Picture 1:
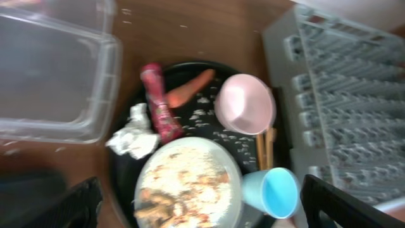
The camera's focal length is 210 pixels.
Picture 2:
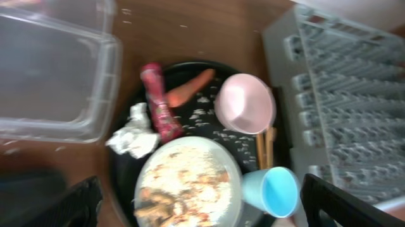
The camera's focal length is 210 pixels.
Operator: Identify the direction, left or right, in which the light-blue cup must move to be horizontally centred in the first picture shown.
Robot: left
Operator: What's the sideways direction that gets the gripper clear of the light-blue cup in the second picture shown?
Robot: left
